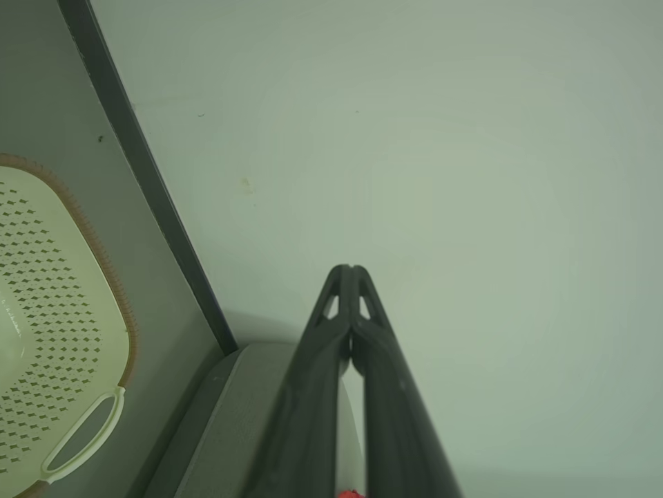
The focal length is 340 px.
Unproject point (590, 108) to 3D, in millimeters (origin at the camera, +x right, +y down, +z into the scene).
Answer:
(252, -137, 315)

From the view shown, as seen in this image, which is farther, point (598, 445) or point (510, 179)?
point (598, 445)

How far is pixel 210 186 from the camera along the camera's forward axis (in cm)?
48.0

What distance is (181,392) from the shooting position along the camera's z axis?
0.520 m

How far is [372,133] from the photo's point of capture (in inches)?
15.18

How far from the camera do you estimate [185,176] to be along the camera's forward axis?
484 mm

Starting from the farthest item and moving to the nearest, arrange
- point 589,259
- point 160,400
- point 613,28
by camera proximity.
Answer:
1. point 160,400
2. point 589,259
3. point 613,28

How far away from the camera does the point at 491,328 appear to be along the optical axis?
454 mm

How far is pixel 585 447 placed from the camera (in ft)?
1.652

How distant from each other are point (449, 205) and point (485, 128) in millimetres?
90

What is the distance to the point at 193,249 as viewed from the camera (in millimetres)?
545

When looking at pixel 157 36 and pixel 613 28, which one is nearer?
pixel 613 28

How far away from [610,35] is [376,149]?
0.237 meters

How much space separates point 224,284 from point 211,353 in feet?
0.452

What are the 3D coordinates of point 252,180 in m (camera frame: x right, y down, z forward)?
(-0.105, -0.091, 0.457)

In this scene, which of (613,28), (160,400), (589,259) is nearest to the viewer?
(613,28)

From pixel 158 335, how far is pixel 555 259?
21.38 inches

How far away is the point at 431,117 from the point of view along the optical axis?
1.183ft

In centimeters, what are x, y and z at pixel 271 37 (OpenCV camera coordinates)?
(-6.4, -22.9, 37.1)

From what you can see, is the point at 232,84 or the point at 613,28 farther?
the point at 232,84

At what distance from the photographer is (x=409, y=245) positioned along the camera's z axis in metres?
0.434

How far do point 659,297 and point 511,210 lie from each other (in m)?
0.214

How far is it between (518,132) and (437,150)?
0.270 feet
